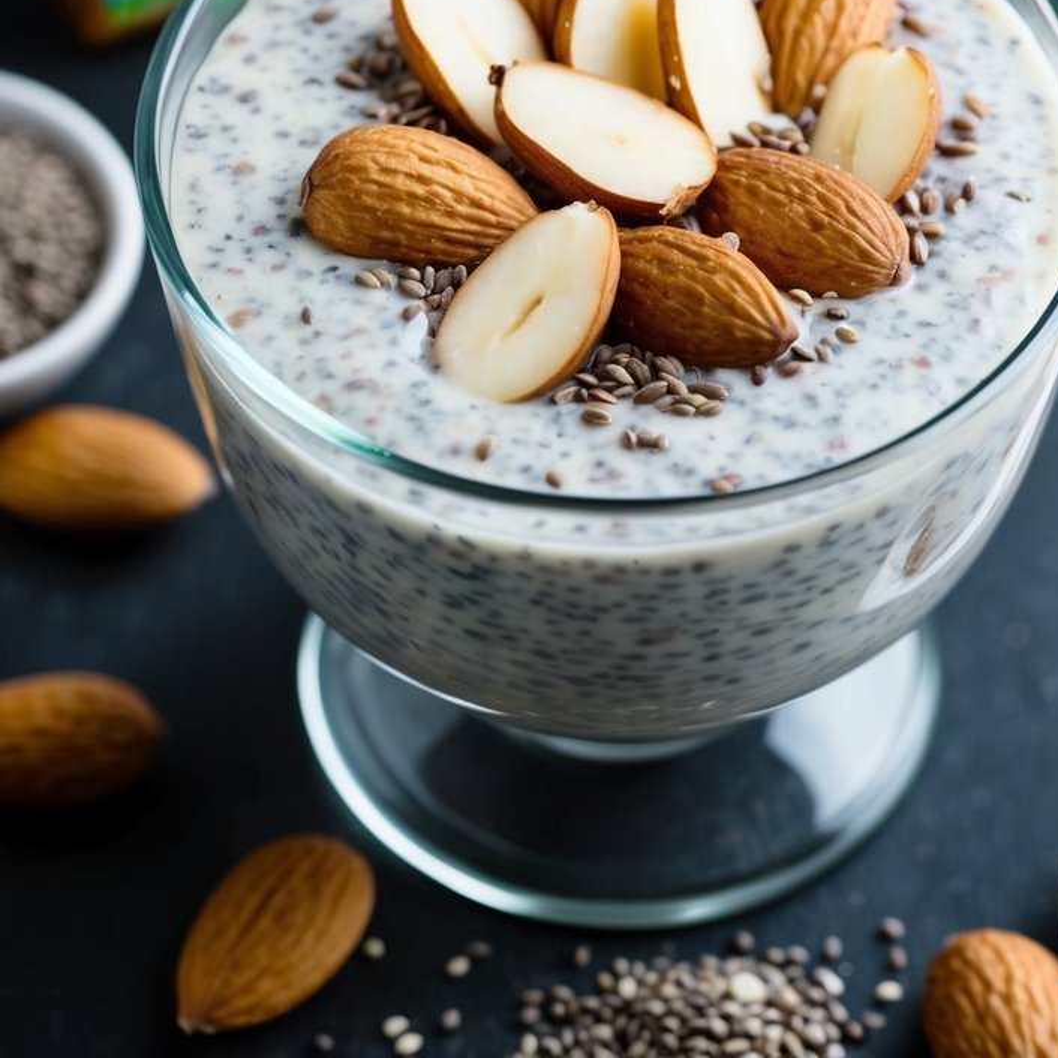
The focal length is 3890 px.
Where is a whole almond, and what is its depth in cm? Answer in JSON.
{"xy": [411, 198], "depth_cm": 39.4}
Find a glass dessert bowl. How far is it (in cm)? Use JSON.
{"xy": [631, 532], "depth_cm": 37.5}
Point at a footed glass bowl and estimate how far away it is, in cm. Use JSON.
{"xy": [583, 604], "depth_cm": 38.2}
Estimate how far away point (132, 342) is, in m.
0.494
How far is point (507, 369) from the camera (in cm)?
38.5
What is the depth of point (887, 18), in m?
0.421
